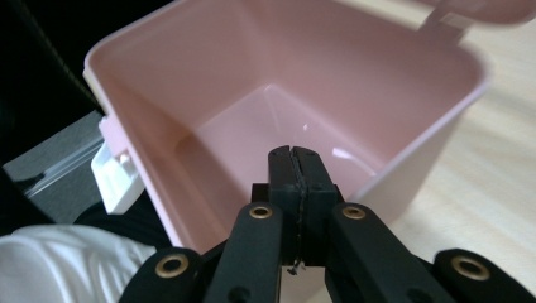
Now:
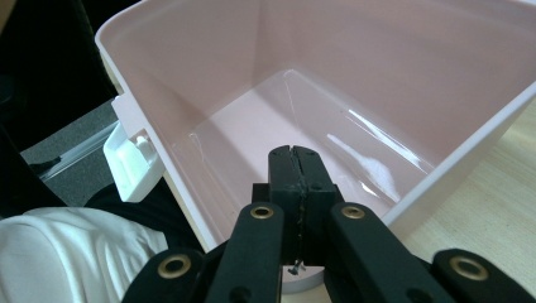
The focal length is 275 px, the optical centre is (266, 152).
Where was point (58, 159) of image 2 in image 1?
[43, 175]
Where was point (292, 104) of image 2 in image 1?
[272, 118]
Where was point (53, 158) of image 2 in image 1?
[37, 174]
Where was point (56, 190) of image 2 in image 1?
[40, 206]
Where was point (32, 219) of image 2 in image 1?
[23, 238]
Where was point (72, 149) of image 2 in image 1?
[57, 164]
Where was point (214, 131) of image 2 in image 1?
[199, 147]
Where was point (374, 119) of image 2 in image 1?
[348, 131]
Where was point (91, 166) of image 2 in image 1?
[77, 180]
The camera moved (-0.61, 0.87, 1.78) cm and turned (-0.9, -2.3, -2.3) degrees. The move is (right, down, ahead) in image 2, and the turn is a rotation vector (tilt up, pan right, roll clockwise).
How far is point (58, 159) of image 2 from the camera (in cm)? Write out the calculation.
In image 1: (43, 175)
Lens distortion: small
Without the rotation = (43, 175) rotated by (0.9, 2.3, 2.3) degrees = (60, 162)
Disparity in y = 162 - 159 = 3 px, too small to triangulate
Estimated depth ~ 115.1 cm
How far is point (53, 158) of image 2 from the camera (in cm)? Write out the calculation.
In image 1: (37, 174)
Lens distortion: small
Without the rotation = (37, 174) rotated by (0.9, 2.3, 2.3) degrees = (55, 160)
Disparity in x = 55 - 53 = 2 px, too small to triangulate
Estimated depth ~ 116.4 cm
